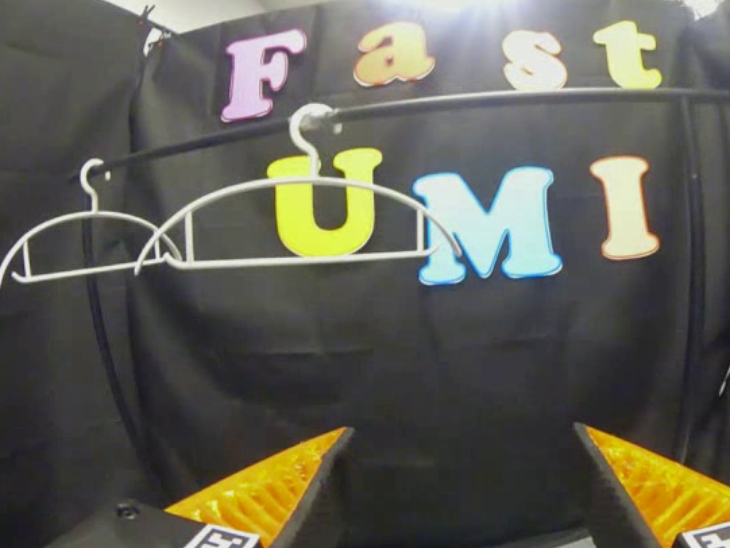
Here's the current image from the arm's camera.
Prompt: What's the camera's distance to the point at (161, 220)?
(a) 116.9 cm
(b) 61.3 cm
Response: a

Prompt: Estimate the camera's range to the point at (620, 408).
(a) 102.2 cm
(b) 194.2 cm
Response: a

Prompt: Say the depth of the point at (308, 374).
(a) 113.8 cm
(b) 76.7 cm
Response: a

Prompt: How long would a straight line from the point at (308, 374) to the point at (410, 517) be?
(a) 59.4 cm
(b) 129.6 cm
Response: a

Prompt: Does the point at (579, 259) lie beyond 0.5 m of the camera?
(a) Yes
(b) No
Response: a

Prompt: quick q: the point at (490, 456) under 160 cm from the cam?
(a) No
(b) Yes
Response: b

